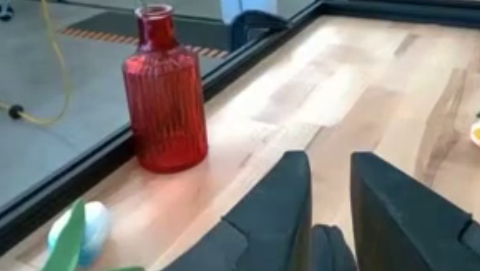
If the photo were read like a map with north at the top, which of the leaf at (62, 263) or the red vase would be further north? Format: JSON
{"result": "the red vase"}
Spin the picture a full turn in its own plane. Which side of the leaf is the red vase on then, right or left? Format: JSON
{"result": "right"}
Does a push to the left in the image carry the red vase toward or away from the leaf? Format: JSON
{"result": "toward"}
